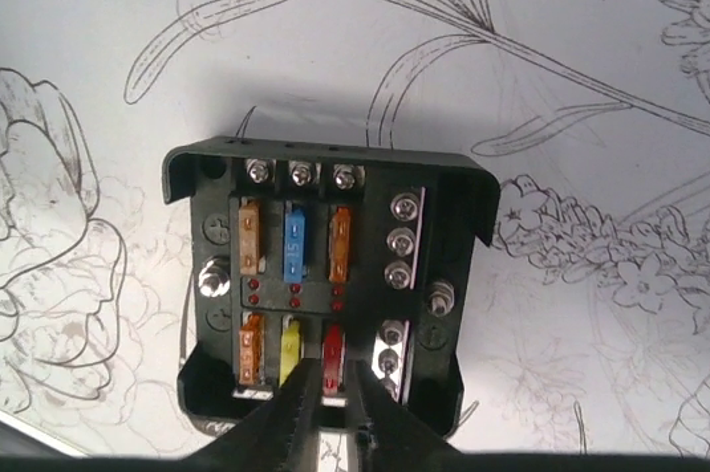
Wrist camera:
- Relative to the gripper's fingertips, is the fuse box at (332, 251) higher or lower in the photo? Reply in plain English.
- The fuse box at (332, 251) is higher in the photo.
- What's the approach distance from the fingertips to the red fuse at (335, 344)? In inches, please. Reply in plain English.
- 0.4 in along the approach axis.
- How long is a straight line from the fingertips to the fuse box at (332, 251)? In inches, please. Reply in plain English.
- The fingertips are 1.3 in from the fuse box at (332, 251).
